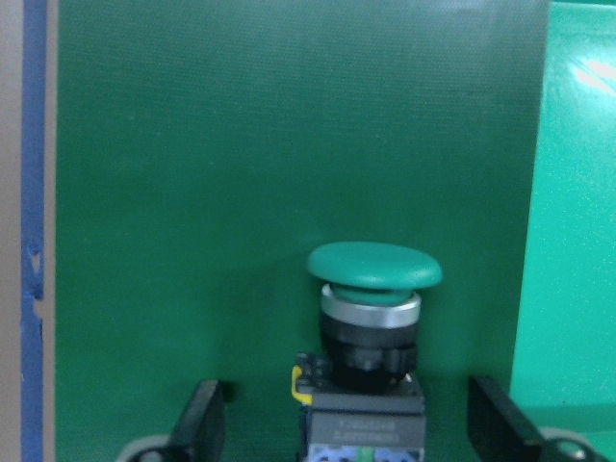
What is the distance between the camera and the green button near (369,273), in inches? That's 4.9 in.
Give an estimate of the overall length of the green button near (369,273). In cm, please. 4.0 cm.
